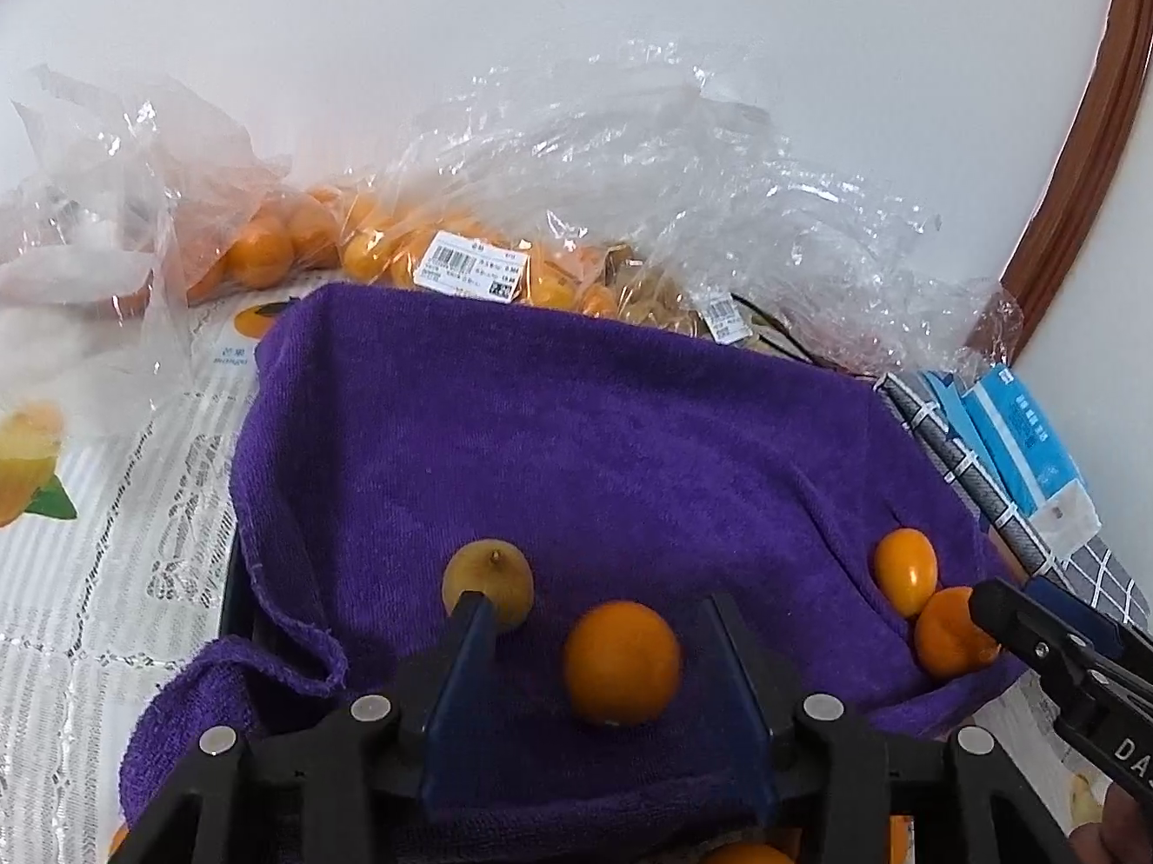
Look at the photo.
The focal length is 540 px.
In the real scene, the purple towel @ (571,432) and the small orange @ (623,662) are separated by 0.13 meters, point to point.
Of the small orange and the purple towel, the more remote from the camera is the purple towel.
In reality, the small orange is 0.03 meters wide.
